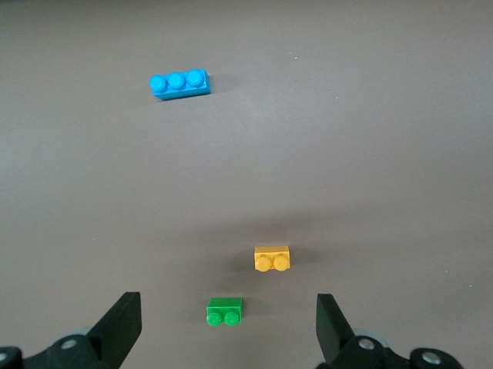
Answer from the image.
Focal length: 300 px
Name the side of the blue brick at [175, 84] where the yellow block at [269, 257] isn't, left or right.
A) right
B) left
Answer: B
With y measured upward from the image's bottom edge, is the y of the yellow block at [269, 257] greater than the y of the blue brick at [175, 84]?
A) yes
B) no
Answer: B
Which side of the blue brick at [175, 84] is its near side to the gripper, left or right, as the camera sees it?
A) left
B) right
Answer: B
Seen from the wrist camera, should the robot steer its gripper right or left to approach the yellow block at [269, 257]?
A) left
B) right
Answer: B
